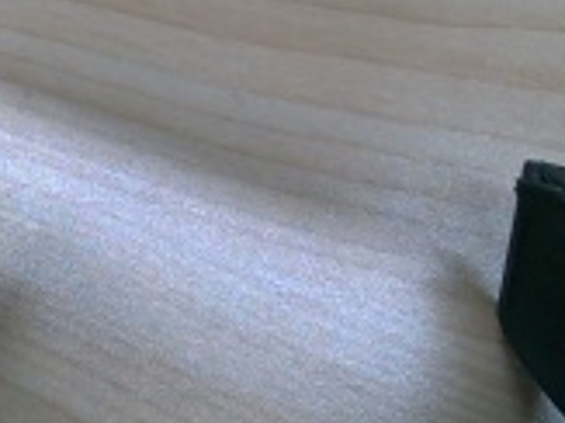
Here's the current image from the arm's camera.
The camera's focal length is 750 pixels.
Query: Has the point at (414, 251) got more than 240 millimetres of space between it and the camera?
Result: No
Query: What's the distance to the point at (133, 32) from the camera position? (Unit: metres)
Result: I'd say 0.126 metres.
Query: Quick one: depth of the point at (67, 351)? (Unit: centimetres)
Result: 10.1 centimetres or so.
